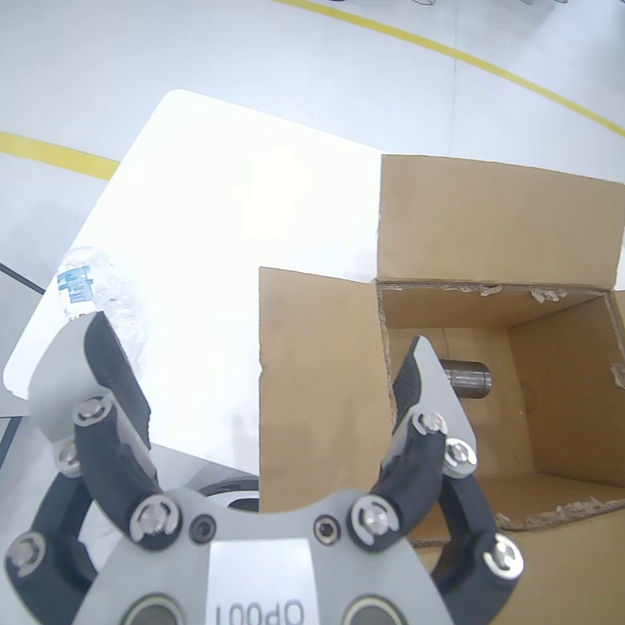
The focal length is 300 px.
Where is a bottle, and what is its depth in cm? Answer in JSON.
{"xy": [92, 283], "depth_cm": 37.6}
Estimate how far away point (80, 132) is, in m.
1.221
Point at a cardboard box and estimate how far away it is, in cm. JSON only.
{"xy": [497, 262], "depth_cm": 30.3}
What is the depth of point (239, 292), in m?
0.448
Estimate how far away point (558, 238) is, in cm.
30.5
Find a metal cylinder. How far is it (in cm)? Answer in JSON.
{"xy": [469, 378], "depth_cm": 38.9}
